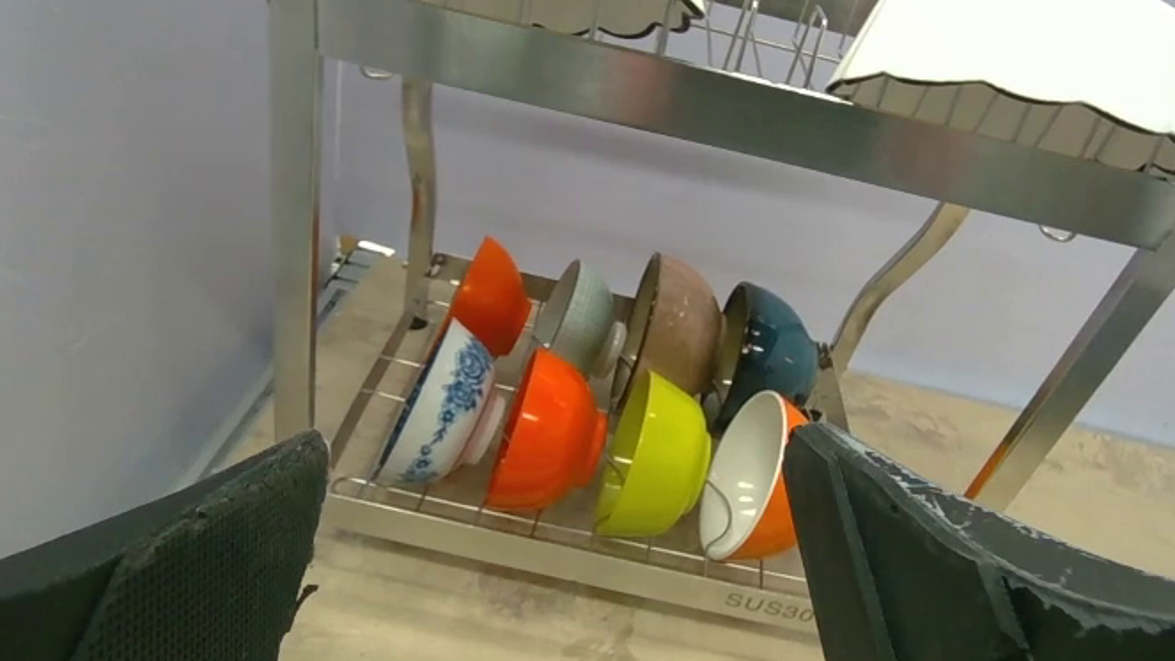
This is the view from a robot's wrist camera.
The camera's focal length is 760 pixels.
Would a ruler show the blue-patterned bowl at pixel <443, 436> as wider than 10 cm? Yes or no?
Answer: No
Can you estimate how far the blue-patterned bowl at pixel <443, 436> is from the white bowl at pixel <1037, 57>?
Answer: Approximately 35.8 cm
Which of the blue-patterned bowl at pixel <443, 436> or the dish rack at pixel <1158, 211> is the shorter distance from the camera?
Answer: The dish rack
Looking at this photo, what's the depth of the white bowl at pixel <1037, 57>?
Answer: Approximately 24.8 cm
